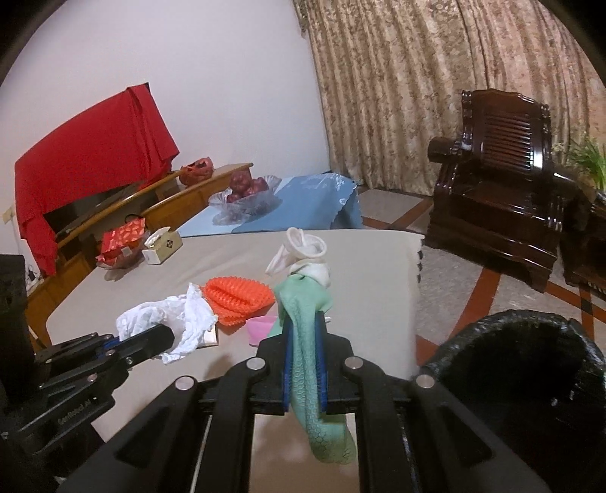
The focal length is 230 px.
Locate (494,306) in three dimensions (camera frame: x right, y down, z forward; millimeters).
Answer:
(861, 216, 768)

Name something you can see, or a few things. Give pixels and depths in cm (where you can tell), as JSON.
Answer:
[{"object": "white cuff", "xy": [303, 247], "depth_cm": 16.5}, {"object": "red packet", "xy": [121, 243], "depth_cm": 64.8}, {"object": "dark wooden armchair", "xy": [500, 167]}, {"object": "black trash bag", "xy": [530, 364]}, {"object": "green rubber glove", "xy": [307, 315], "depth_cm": 11.5}, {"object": "pink scrap", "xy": [261, 328], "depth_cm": 30.6}]

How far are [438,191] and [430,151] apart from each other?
21.7 centimetres

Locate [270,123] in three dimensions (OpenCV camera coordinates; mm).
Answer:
(-310, -1269, 1918)

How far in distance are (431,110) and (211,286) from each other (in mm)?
2081

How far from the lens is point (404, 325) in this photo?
11.63 inches

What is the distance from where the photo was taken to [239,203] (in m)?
0.675

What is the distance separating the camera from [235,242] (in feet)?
2.055

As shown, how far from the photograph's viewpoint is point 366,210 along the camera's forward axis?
1.854 m

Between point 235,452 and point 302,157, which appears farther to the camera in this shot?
point 302,157

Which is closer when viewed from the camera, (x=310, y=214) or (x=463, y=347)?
(x=463, y=347)

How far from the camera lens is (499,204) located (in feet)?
2.650

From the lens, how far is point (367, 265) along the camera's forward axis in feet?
1.393

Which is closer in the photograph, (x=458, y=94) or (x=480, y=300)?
(x=480, y=300)

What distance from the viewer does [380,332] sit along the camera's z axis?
11.59 inches

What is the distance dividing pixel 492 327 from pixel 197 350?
0.424 meters

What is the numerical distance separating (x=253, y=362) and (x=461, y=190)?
1.317 m

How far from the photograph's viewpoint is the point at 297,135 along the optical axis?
2.157 meters
